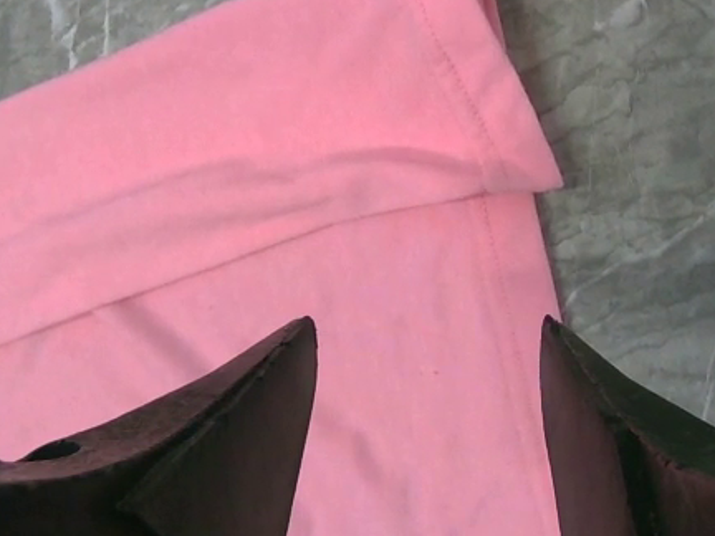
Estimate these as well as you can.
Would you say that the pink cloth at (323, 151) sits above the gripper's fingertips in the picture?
yes

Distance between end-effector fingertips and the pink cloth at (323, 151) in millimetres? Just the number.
100

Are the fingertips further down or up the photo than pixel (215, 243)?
down

